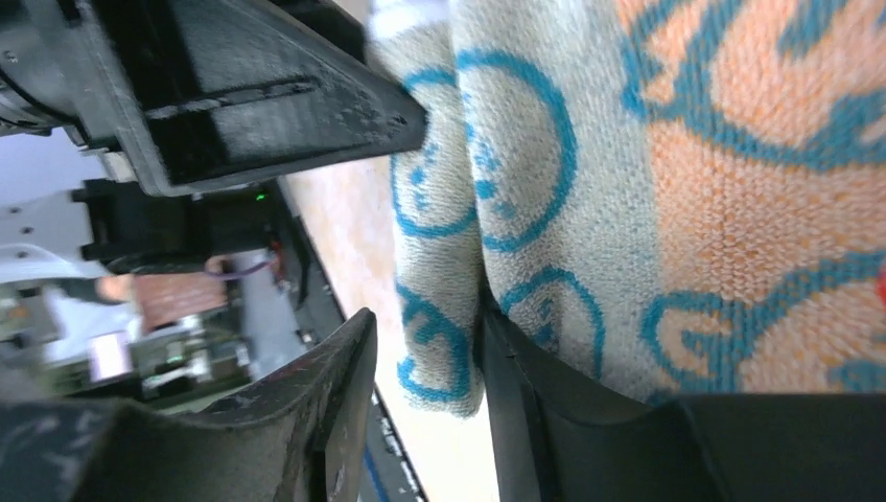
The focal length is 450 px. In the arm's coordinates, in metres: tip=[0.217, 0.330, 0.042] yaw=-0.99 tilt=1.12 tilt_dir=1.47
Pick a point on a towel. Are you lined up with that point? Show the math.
Towel: pixel (644, 177)
Spot straight below the gripper: (431, 316)
Offset right in the picture ≈ 0.059 m
Offset up in the picture ≈ 0.050 m
Picture right, in the arm's axes = (cos(yaw), sin(yaw)) = (cos(-0.99), sin(-0.99)) = (0.549, -0.836)
Picture up, in the arm's axes = (-sin(yaw), cos(yaw)) = (0.836, 0.549)
Move = offset right * picture right + offset up * picture up = 0.059 * (0.549, -0.836) + 0.050 * (0.836, 0.549) = (0.074, -0.022) m
Goal = tip + move = (0.217, 0.330) + (0.074, -0.022) = (0.291, 0.308) m
Length of the move = sqrt(0.074^2 + (-0.022)^2) = 0.077 m
Lined up (within 0.02 m)? 0.077 >= 0.02, so no
